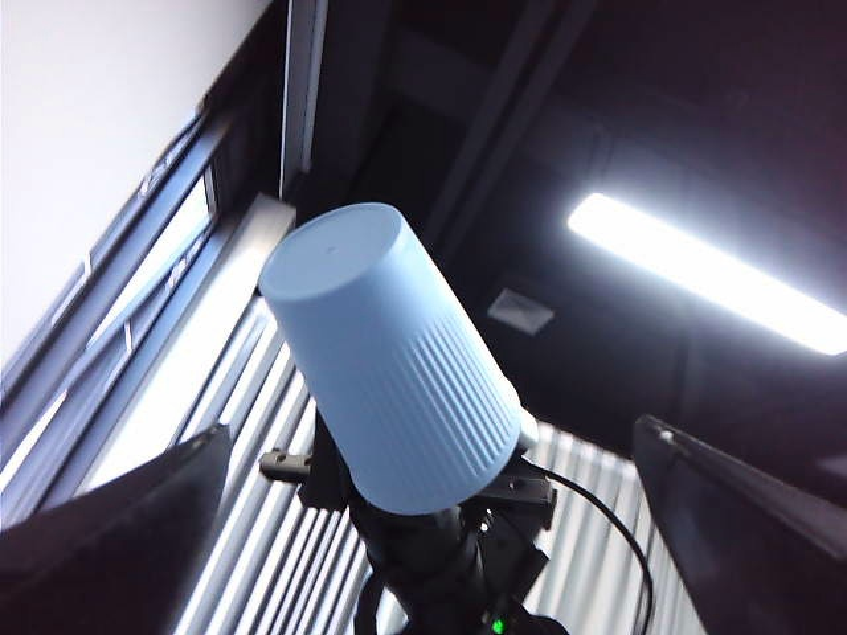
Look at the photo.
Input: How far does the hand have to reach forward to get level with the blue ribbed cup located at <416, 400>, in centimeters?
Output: 8.1 centimeters.
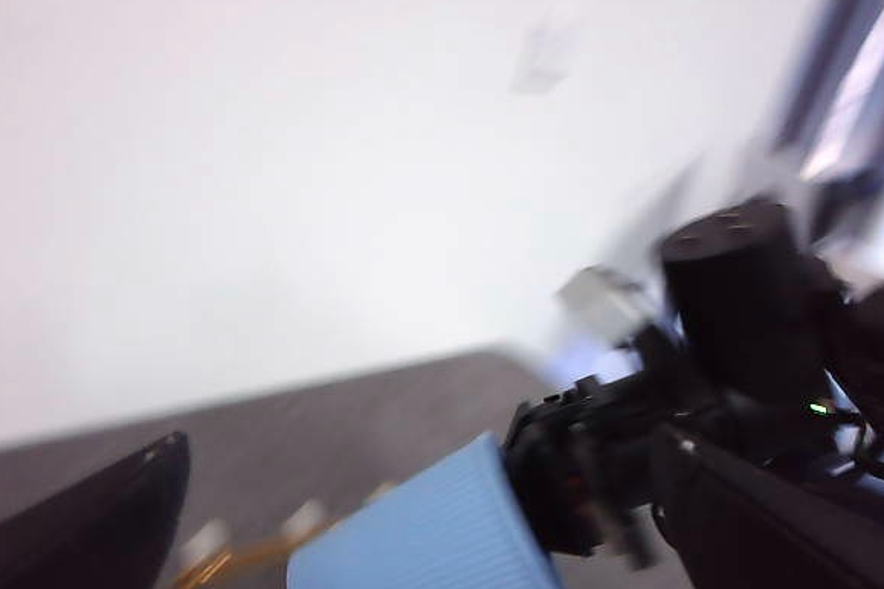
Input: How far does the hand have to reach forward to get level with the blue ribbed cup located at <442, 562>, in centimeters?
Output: 13.4 centimeters.
